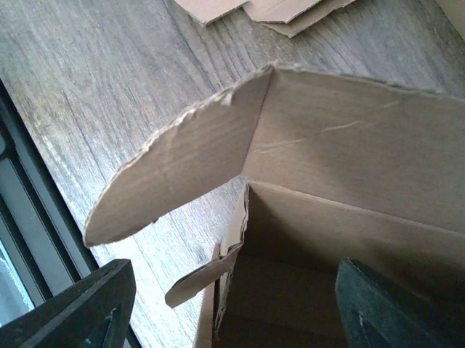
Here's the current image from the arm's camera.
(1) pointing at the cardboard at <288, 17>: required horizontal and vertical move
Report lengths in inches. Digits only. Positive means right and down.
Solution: [1.9, -3.6]
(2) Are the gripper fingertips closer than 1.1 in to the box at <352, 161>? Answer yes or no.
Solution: no
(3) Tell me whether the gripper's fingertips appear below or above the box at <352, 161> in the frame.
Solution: below
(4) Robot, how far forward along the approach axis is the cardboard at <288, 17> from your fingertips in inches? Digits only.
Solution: 8.7
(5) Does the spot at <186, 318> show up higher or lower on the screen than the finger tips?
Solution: lower
